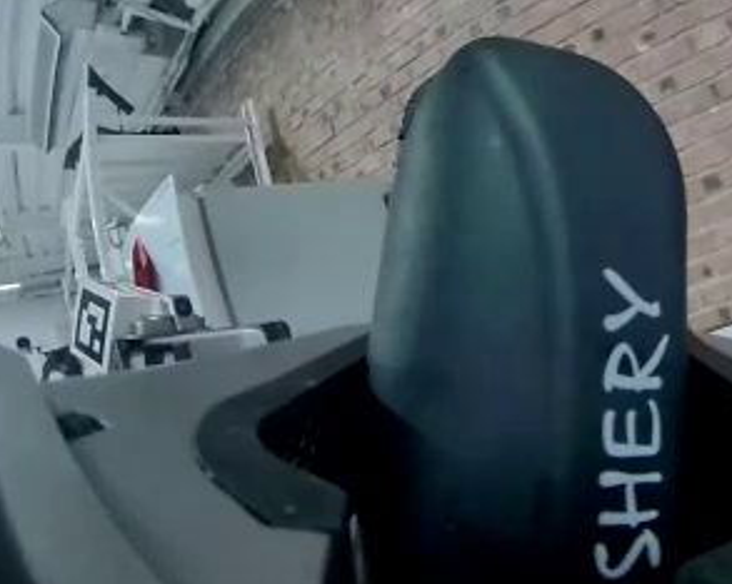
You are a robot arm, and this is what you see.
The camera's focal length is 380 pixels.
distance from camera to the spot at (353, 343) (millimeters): 96
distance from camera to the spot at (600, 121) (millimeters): 64
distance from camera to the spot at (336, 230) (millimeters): 964
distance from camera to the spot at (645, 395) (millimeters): 61
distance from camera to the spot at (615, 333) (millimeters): 61
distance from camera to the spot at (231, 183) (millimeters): 1798
